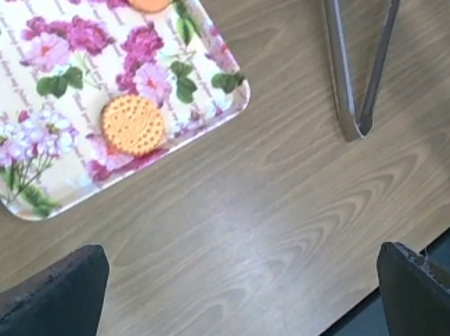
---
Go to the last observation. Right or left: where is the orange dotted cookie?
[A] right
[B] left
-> [B]
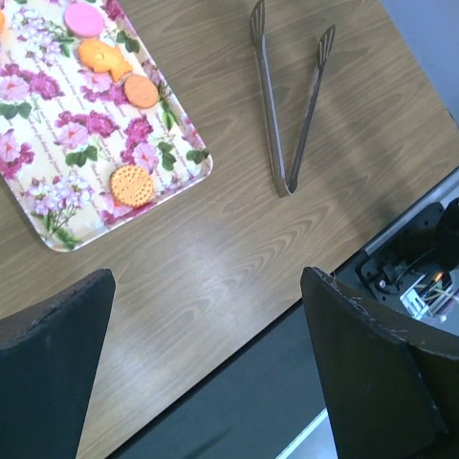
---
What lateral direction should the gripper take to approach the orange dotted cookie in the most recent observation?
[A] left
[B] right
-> [A]
